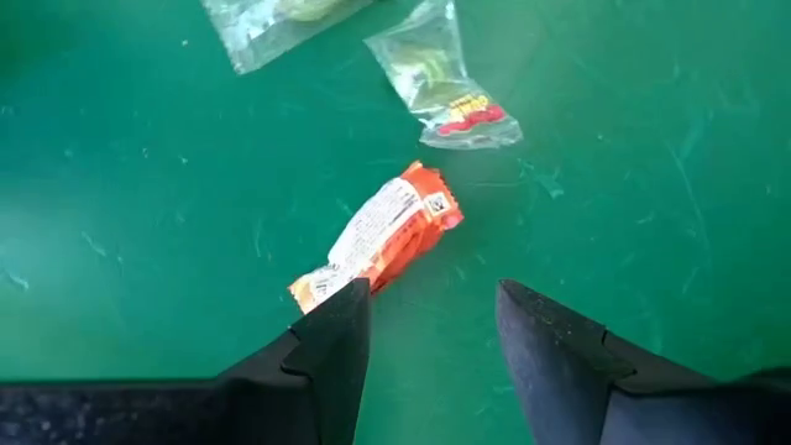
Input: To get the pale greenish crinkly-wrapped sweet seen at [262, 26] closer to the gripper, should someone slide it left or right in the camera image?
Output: right
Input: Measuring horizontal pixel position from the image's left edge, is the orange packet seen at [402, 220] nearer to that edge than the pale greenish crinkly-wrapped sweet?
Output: no
